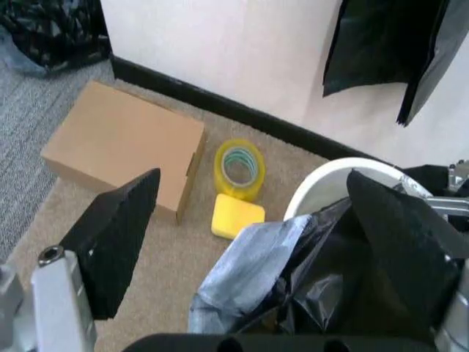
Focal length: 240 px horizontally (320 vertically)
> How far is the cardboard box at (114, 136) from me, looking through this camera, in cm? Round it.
52 centimeters
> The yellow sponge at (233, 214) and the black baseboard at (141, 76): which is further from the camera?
the black baseboard
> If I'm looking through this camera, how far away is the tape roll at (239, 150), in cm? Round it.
58 centimeters
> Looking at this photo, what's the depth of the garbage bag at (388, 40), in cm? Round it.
38 centimeters
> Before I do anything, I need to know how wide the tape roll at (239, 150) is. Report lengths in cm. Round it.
12 centimeters
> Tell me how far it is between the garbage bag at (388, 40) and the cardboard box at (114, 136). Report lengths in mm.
533 millimeters
